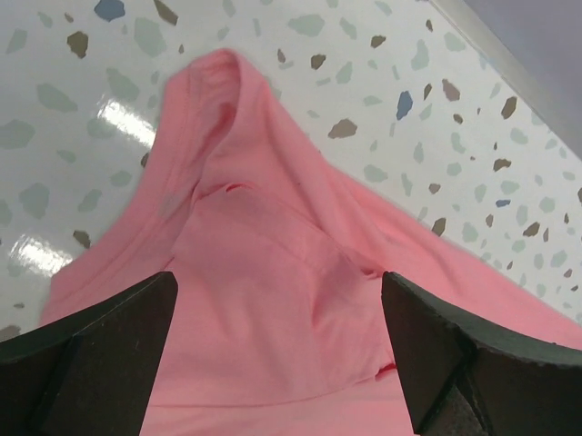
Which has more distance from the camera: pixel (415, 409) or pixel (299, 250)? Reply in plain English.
Pixel (299, 250) is deeper.
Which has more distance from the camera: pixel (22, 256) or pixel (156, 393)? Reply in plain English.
Pixel (156, 393) is deeper.
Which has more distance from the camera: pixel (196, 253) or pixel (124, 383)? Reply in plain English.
Pixel (196, 253) is deeper.
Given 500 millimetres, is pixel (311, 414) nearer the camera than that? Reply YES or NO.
YES
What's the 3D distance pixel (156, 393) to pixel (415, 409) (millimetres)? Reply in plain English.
They're about 195 millimetres apart.
